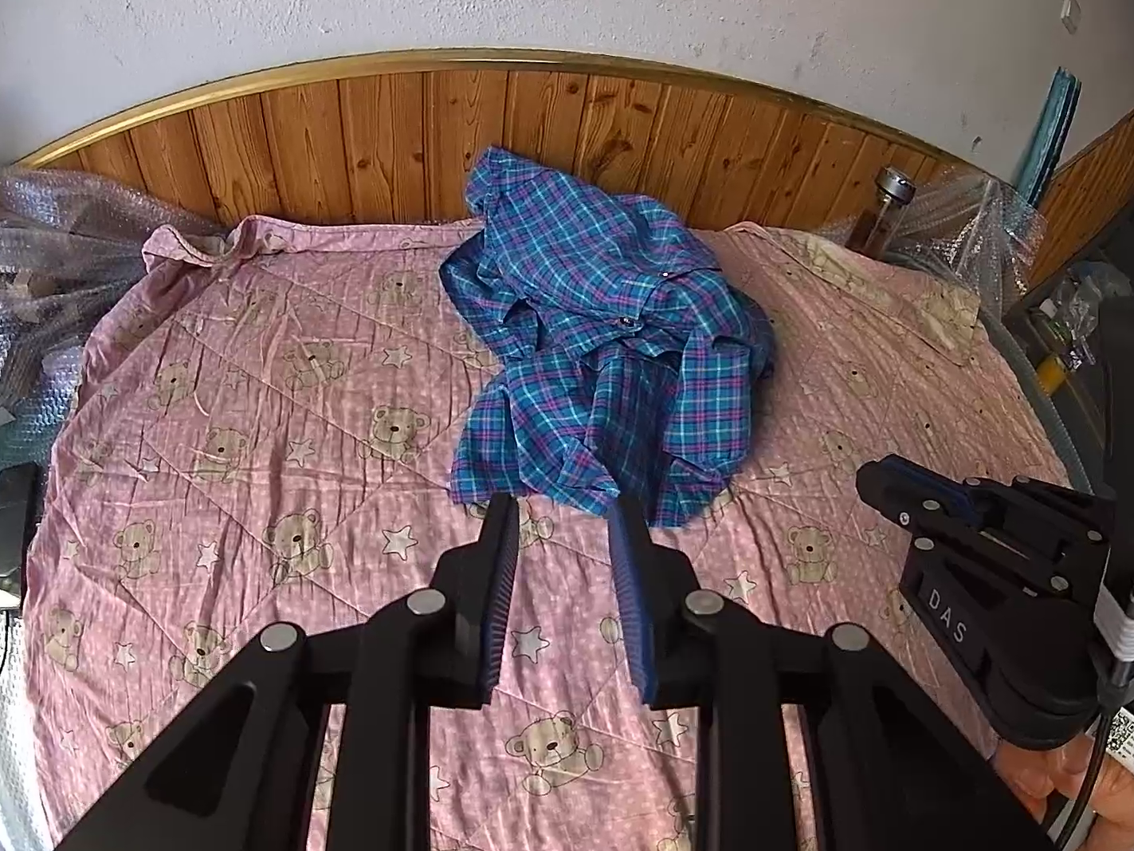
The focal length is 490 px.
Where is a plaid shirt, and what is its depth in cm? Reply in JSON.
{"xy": [623, 339], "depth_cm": 41.6}
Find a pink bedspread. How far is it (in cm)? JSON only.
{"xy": [260, 436], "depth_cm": 37.8}
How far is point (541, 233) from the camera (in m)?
0.468
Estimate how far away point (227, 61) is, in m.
0.342
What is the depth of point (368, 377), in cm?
43.5
